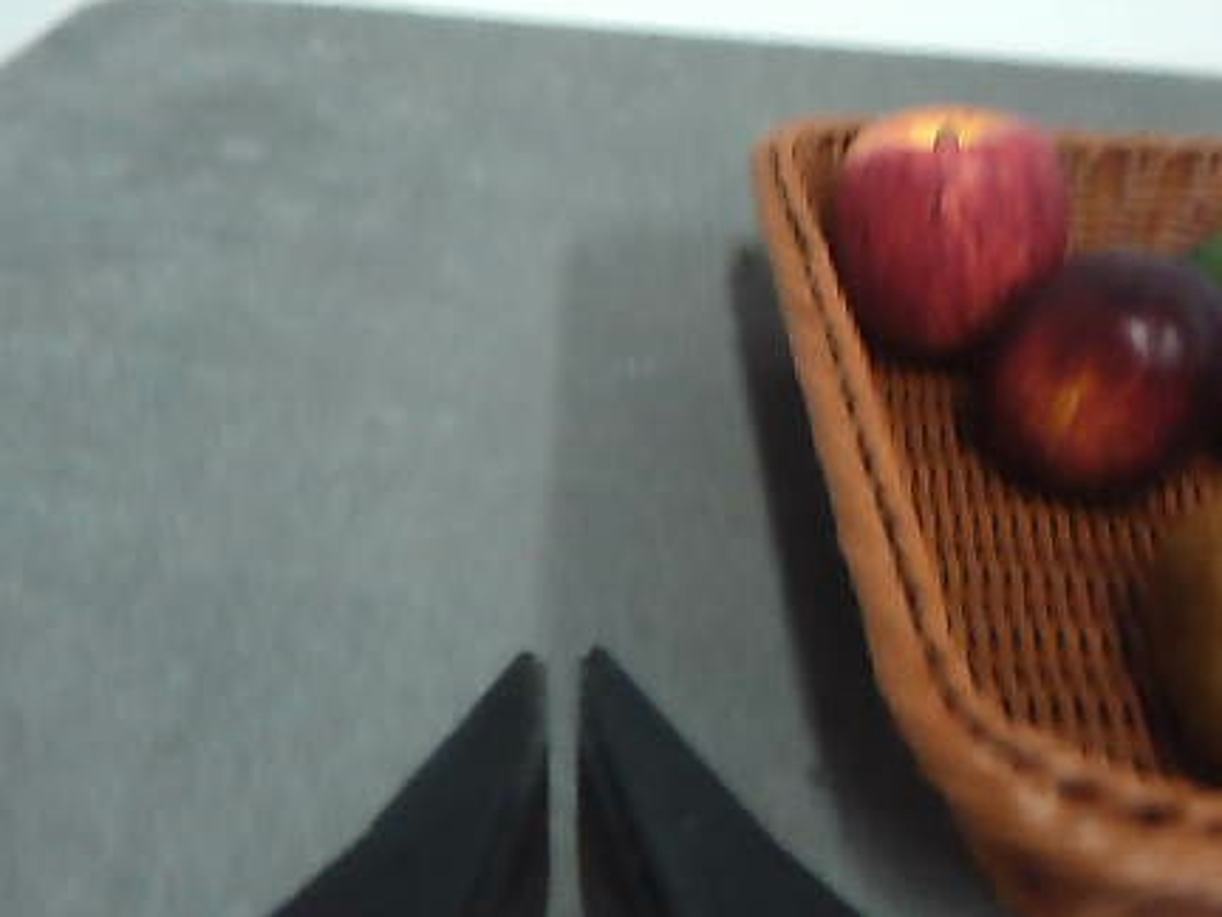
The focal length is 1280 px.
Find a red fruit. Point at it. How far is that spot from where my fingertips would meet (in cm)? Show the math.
Where the fingertips would meet: pixel (575, 689), depth ≈ 12.3 cm
Red fruit: pixel (949, 225), depth ≈ 35.9 cm
Forward = object depth − fingertip depth = 35.9 − 12.3 = 23.6 cm
Right of the fingertips ≈ 10.6 cm
Down from the fingertips ≈ -7.3 cm
Total distance = √(forward² + right² + down²) = √(23.6² + 10.6² + (-7.3)²) = 26.9 cm
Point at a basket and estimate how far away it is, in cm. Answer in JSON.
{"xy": [999, 592], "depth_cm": 30.9}
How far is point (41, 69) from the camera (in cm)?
59.1
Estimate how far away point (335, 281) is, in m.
0.436
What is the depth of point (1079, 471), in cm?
32.6
